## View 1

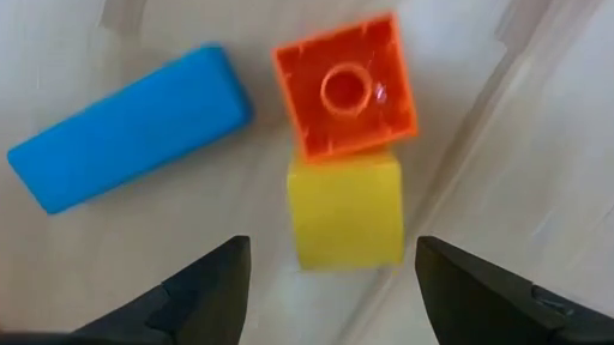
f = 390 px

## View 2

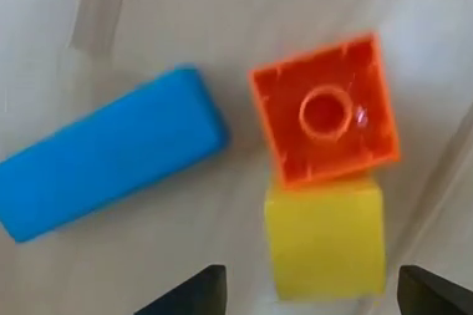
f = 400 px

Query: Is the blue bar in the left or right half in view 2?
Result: left
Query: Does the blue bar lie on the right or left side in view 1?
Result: left
